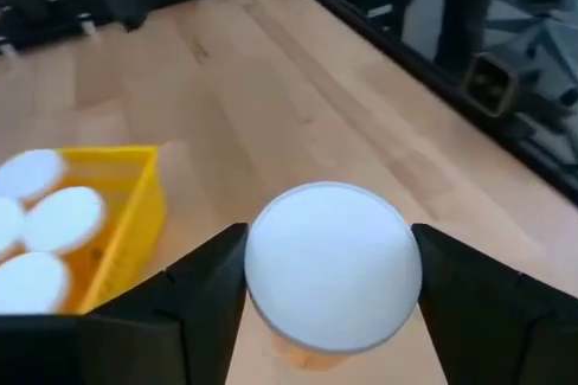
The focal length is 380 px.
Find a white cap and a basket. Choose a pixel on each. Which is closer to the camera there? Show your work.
White cap: at (333, 261), depth ≈ 9.2 cm
Basket: at (115, 169), depth ≈ 27.3 cm
Comparison: 9.2 < 27.3
Answer: white cap
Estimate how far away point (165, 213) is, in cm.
28.7
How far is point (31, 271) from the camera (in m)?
0.184
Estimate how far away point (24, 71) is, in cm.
47.3
